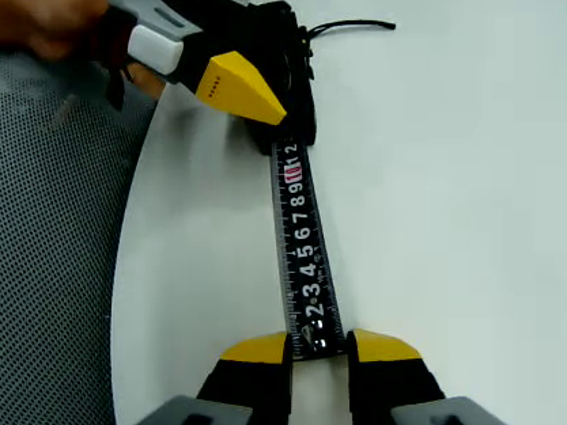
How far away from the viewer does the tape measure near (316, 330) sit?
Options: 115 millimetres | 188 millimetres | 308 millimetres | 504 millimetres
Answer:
115 millimetres
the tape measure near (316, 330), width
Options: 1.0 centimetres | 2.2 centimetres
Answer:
2.2 centimetres
